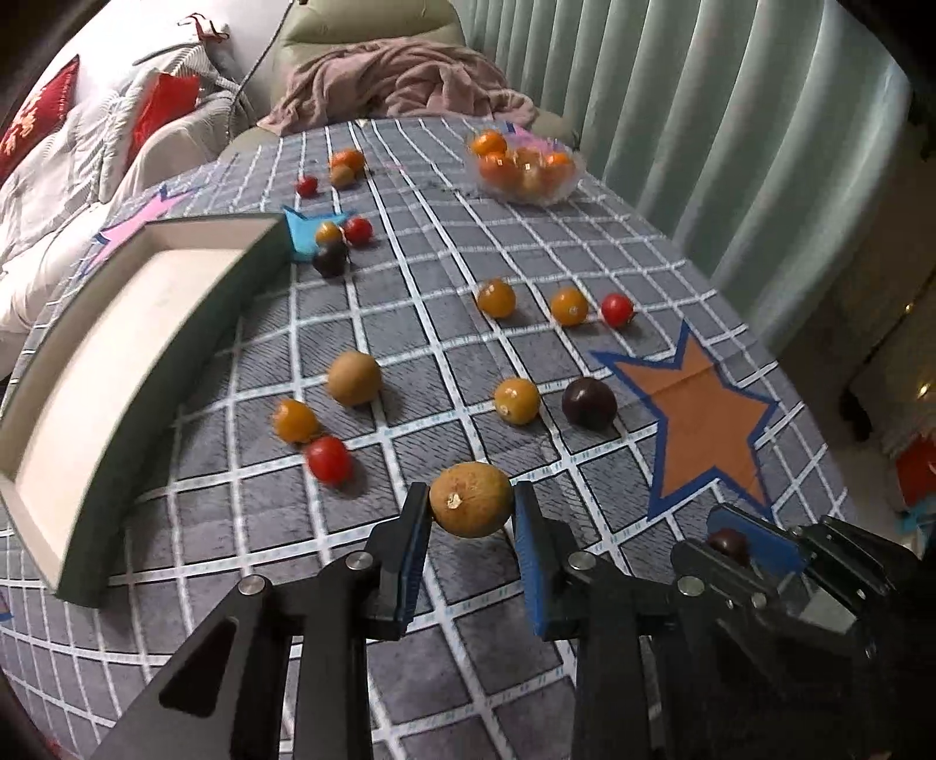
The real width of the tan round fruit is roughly 0.026 m.
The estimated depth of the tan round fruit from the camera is 0.106 m.
